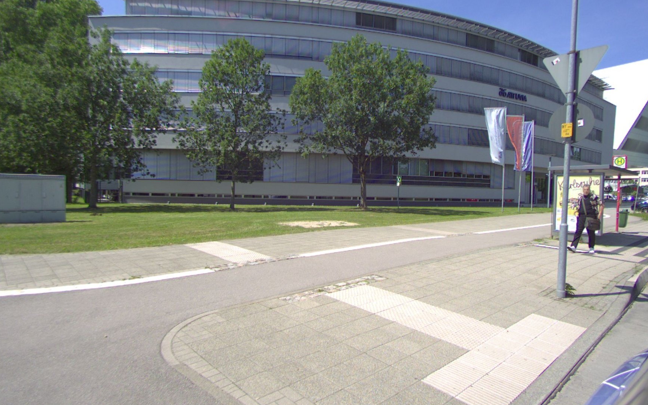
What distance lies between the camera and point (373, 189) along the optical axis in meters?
35.5

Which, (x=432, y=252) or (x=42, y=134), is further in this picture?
(x=42, y=134)

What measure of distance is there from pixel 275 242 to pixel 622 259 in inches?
321

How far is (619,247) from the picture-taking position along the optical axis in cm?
1053

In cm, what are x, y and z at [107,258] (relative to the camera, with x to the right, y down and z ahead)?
(-408, 102, 691)

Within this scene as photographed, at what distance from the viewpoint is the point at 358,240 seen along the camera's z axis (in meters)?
10.2

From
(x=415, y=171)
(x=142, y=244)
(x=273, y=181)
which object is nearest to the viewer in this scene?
(x=142, y=244)

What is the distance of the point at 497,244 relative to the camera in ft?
33.0

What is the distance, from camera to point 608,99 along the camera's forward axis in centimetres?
5749

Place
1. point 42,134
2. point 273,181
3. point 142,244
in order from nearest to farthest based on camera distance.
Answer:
point 142,244 → point 42,134 → point 273,181

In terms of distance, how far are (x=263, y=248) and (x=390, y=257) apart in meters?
2.88

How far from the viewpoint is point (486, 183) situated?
133 ft

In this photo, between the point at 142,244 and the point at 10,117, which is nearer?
the point at 142,244

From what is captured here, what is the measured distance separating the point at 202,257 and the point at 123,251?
187cm

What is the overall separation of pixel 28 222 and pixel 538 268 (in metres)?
15.5

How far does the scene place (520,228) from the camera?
15.1 m

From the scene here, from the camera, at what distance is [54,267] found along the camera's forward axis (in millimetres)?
6265

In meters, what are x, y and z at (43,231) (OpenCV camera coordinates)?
(-7.92, 0.79, 10.31)

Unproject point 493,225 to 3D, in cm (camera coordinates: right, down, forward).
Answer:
(710, 95, 1559)

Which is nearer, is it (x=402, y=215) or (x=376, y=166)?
(x=402, y=215)

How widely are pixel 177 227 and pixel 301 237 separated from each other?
4.19 m

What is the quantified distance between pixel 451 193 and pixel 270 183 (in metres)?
18.7

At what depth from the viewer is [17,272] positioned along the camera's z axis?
233 inches
